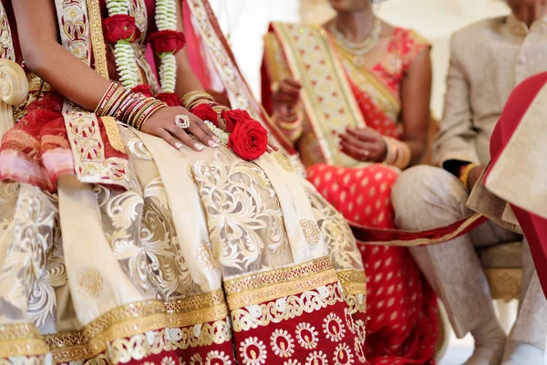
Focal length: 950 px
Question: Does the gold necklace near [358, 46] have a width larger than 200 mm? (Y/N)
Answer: N

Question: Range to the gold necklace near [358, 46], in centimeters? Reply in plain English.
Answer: The gold necklace near [358, 46] is at a depth of 254.5 cm.

